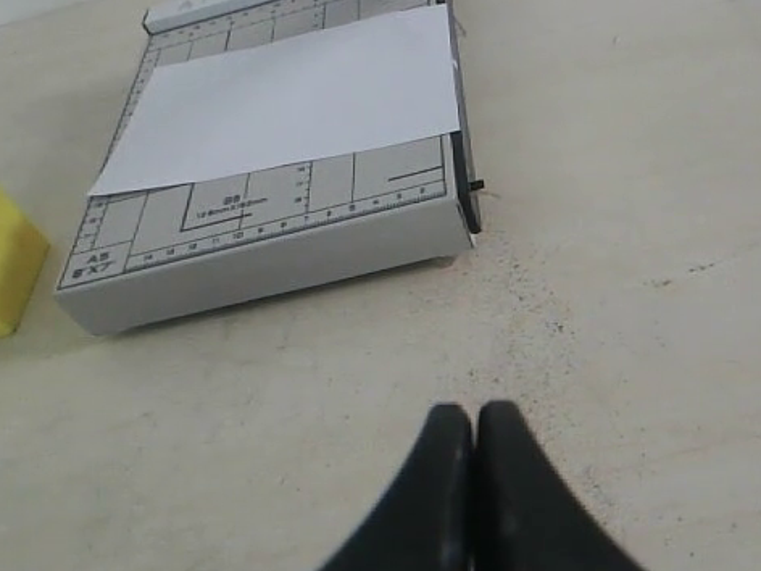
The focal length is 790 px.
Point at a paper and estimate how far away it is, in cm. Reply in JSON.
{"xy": [363, 86], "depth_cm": 38.6}
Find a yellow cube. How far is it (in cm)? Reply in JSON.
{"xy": [5, 249], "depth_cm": 39.1}
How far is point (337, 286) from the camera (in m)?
0.352
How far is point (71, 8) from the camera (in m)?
0.636
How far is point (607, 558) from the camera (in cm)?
7.7
